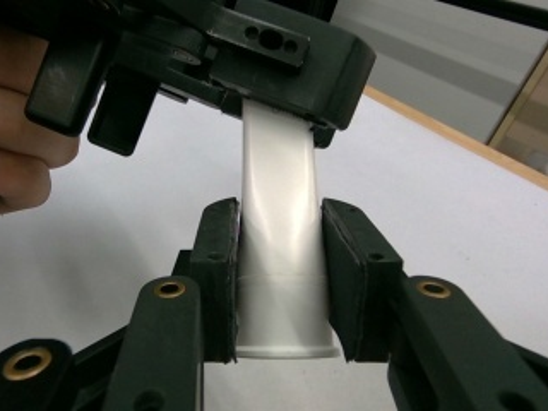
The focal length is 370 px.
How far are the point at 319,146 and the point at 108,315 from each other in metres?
0.131

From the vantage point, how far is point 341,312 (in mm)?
79

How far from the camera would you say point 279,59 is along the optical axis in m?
0.075

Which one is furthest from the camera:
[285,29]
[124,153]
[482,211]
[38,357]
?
[482,211]

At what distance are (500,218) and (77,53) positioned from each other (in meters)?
0.334

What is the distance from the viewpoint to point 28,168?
0.406 ft

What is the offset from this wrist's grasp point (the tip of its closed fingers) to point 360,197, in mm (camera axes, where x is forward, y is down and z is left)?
(194, -13, -68)

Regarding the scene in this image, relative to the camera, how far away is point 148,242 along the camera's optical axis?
0.729 feet

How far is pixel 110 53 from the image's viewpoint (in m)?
0.103

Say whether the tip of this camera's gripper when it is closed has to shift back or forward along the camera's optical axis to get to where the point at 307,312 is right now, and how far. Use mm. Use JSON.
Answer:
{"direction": "back", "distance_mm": 32}

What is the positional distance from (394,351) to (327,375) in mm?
121

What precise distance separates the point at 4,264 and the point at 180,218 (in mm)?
102

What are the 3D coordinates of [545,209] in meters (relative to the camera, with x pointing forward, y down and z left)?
(0.349, 0.004, -0.242)

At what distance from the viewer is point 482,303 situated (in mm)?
238

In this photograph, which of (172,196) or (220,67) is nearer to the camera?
(220,67)

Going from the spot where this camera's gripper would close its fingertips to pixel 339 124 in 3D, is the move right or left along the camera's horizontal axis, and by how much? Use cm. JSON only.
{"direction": "right", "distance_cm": 1.7}

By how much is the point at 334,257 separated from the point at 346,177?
251mm

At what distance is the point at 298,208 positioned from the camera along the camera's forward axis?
3.51 inches

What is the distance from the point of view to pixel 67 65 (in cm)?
9.8

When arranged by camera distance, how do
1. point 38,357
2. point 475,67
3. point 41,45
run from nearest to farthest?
point 38,357 < point 41,45 < point 475,67

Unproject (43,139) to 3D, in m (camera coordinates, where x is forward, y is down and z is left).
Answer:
(0.123, -0.023, 0.080)

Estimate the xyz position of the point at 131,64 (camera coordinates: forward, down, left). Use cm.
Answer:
(13.0, -5.1, 5.2)

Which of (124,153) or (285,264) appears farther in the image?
(124,153)

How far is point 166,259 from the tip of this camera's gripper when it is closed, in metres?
0.123

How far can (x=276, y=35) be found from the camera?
3.00 inches

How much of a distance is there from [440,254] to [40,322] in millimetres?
249

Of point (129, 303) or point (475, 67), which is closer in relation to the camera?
point (129, 303)
